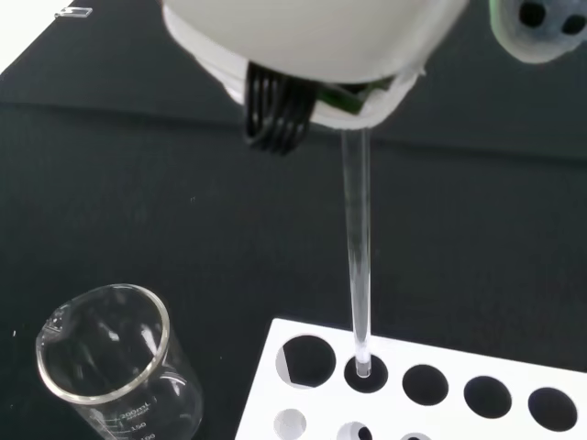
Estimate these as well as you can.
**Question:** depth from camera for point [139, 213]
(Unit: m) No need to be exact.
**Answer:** I'd say 0.48 metres.

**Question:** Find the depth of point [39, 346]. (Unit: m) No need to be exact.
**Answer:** Its depth is about 0.29 metres.

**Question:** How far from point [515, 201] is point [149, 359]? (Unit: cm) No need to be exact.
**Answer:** Around 29 centimetres, point to point.

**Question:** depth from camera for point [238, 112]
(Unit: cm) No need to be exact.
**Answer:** The camera is 55 centimetres from point [238, 112].

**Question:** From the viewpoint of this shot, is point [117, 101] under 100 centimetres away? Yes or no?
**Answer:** Yes.

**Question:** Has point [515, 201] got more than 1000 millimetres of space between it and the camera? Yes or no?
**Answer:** No.

